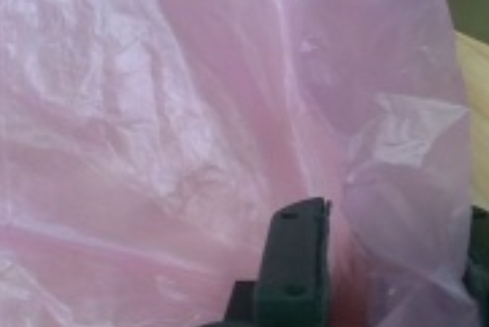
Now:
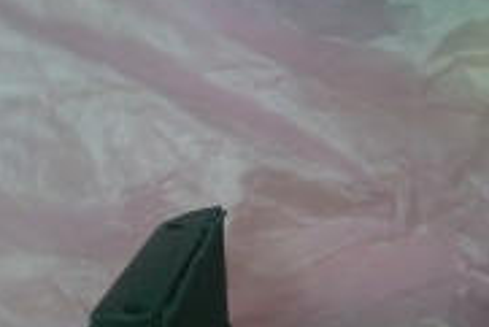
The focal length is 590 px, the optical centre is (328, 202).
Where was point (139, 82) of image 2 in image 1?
[307, 99]
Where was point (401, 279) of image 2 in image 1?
out of view
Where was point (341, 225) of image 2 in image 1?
out of view
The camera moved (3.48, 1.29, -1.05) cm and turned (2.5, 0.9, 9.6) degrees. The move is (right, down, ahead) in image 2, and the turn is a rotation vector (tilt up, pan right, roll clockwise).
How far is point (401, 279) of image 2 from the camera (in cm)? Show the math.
Same point in image 1: out of view, so can't triangulate
Depth ≈ 9.4 cm
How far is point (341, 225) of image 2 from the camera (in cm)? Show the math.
Same point in image 1: out of view, so can't triangulate
Depth ≈ 10.0 cm
